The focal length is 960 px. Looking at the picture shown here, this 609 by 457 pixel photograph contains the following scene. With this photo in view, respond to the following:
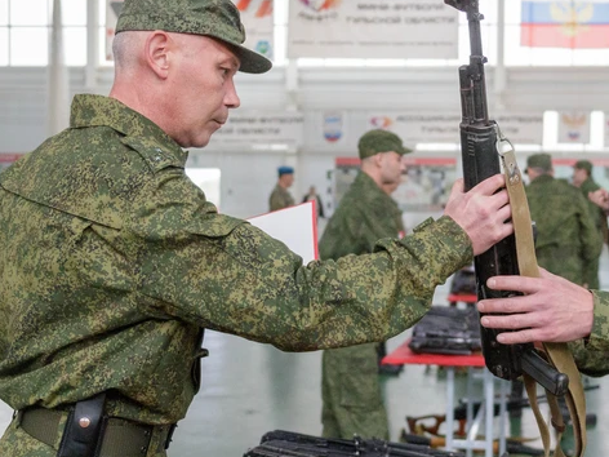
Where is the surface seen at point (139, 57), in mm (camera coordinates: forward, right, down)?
(1973, -325, -341)

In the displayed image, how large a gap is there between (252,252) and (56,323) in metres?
0.42

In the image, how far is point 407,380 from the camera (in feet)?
28.2

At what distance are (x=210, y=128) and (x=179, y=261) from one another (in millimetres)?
440

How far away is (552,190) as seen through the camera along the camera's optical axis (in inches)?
292

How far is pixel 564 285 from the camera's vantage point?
1870 mm

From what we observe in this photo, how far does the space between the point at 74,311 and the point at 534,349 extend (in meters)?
0.99

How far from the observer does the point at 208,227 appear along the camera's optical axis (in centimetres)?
174

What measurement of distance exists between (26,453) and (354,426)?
356cm

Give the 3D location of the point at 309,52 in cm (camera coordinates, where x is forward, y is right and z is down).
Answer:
(1454, 8, -264)

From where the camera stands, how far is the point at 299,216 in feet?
10.2

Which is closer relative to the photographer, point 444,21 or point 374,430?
point 374,430

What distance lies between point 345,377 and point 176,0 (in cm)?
366

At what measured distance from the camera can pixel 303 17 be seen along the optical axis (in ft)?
47.8

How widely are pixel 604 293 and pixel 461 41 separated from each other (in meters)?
17.4

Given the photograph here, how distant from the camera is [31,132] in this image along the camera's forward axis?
23.9 meters

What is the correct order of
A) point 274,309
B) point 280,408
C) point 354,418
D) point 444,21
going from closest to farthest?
point 274,309 → point 354,418 → point 280,408 → point 444,21

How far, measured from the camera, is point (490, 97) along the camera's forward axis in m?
20.8

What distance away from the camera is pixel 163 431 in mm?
2000

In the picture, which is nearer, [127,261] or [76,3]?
[127,261]

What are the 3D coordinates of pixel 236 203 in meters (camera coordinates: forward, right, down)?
(22.79, -1.55, -0.59)

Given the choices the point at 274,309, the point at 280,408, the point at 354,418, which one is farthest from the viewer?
the point at 280,408

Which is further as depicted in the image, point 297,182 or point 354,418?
point 297,182
